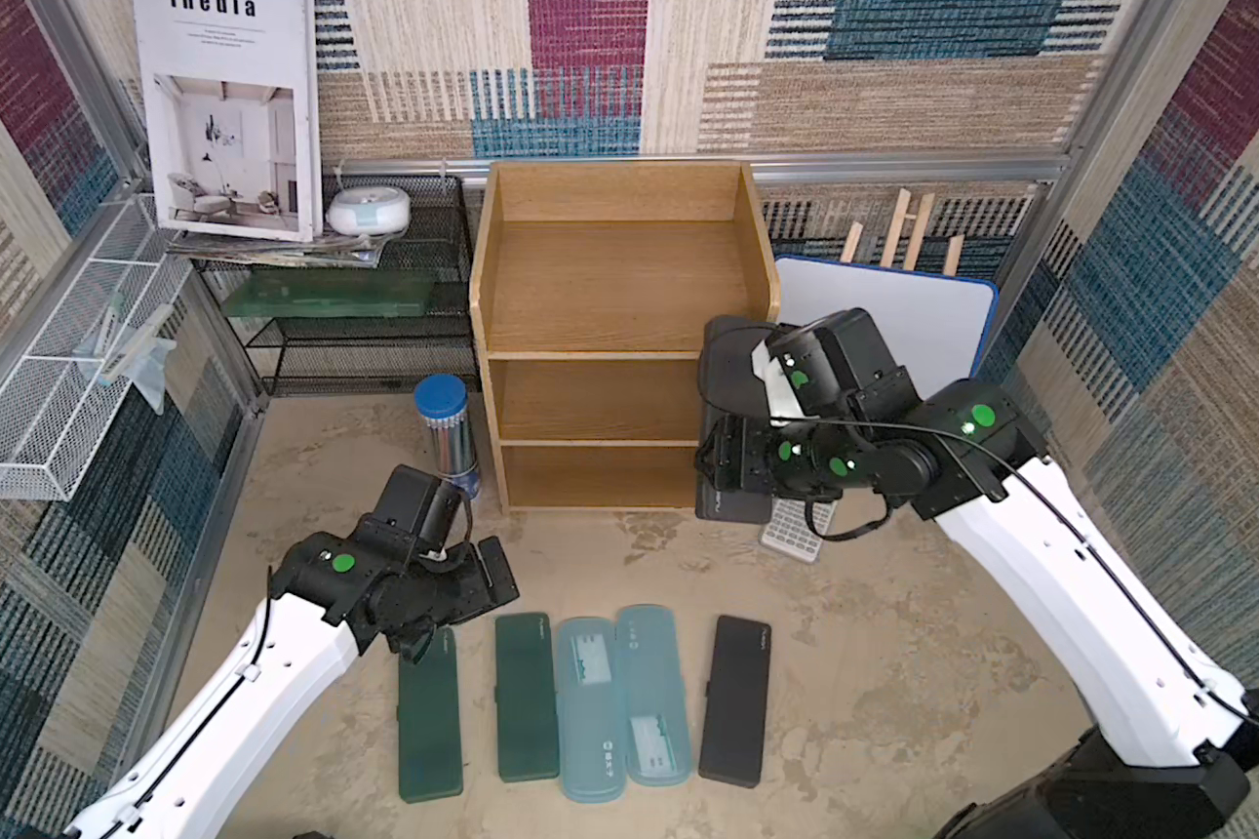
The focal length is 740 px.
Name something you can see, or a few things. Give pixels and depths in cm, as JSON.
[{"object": "Inedia white magazine", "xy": [234, 90], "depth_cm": 79.5}, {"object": "black wire rack", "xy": [412, 318], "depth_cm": 95.9}, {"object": "green tray on rack", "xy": [266, 293], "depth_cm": 100.8}, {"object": "white wire basket", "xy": [28, 443], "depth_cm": 70.7}, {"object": "white round device", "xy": [353, 211], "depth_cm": 87.3}]
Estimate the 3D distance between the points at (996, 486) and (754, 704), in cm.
51.8
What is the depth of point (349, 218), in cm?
87.8
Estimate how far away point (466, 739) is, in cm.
87.1
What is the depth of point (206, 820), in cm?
42.2
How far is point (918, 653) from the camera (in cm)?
93.0
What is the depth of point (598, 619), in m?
0.96
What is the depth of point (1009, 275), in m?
1.09
